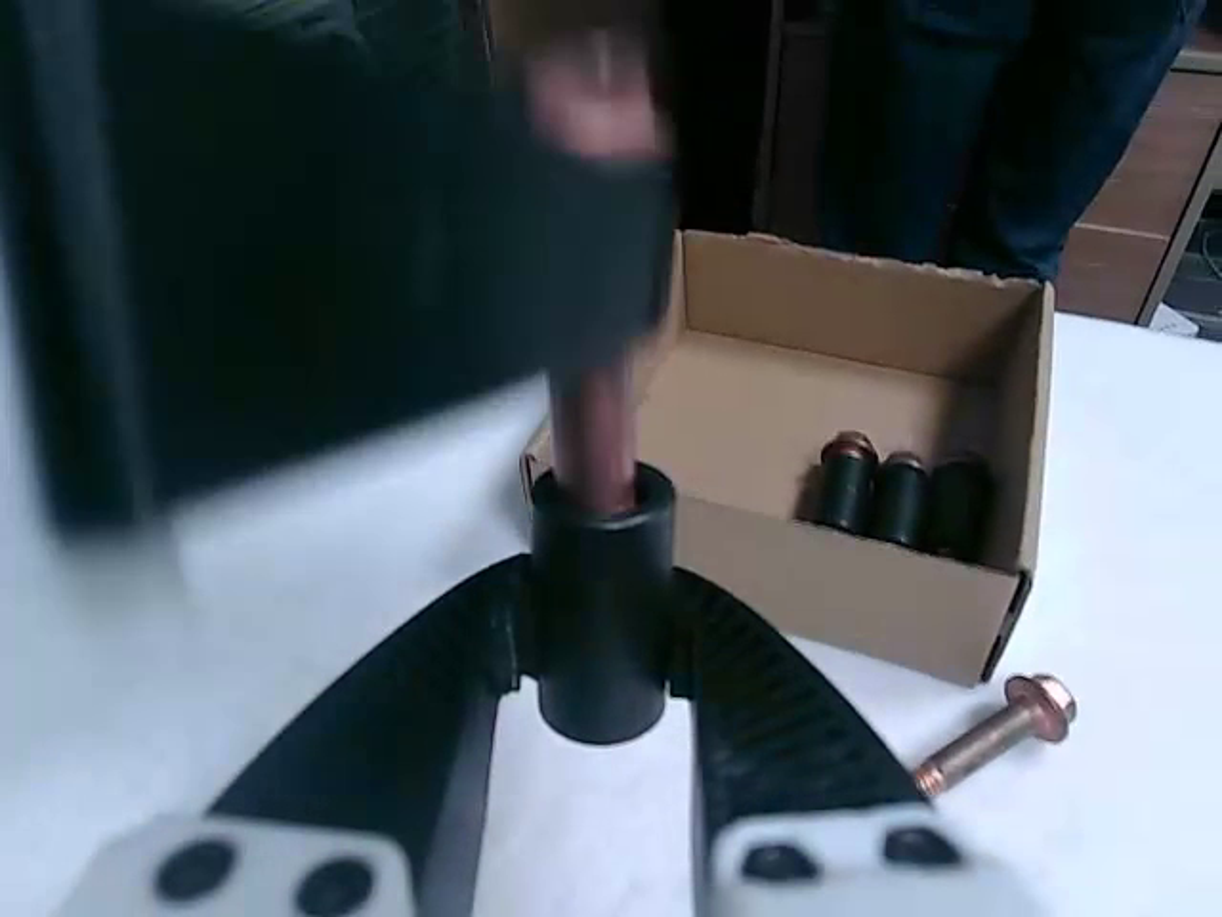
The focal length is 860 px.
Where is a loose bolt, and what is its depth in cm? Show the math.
Location: (995, 734)
Opposite edges: (928, 757), (1071, 693)
Size in the image = √((1071 − 928)² + (757 − 693)²) = 157 px
Real size ≈ 4.3 cm
Depth = focal length × real size ÷ size in the image = 860 × 4.3 ÷ 157 = 23.6 cm
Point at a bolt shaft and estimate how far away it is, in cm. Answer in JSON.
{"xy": [594, 432], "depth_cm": 11.0}
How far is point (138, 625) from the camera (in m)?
0.293
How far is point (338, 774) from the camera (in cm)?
8.5
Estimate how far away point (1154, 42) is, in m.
0.767
